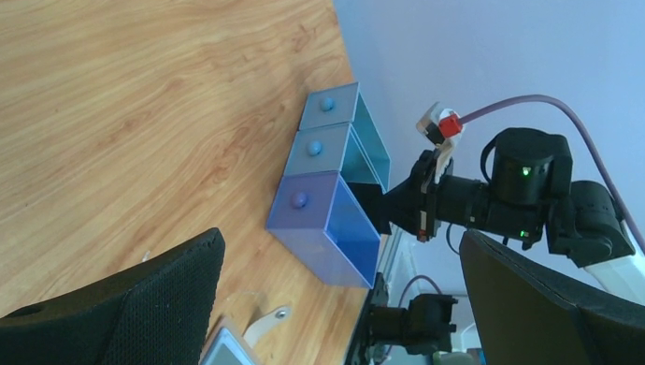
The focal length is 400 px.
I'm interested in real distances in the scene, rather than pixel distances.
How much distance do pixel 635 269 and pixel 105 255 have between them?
0.498 metres

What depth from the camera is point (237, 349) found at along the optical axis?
15.08 inches

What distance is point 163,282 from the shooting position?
0.099 metres

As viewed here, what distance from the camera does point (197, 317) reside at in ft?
0.401

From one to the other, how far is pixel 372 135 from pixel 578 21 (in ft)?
1.214

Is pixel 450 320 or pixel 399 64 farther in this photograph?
pixel 399 64

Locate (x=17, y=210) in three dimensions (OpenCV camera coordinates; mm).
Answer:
(-175, 16, 239)

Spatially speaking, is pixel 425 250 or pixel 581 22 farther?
pixel 425 250

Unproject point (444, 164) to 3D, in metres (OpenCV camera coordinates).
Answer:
(0.137, -0.021, 0.447)

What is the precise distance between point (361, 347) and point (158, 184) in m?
0.464

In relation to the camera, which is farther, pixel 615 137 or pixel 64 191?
pixel 615 137

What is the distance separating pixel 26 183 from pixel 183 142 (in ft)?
0.425

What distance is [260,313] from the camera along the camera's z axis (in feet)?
1.430

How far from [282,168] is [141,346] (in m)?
0.414

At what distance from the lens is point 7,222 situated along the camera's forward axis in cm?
23.5

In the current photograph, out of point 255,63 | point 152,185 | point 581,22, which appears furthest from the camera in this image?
point 581,22

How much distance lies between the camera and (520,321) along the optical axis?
3.67 inches

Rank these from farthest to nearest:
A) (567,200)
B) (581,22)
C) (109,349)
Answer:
(581,22) > (567,200) > (109,349)

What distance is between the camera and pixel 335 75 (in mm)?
666

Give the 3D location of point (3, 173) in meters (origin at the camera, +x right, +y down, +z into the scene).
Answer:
(-0.180, -0.005, 0.235)

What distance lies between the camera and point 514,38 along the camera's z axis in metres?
0.646

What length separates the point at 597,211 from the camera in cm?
39.6

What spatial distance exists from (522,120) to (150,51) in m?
0.629
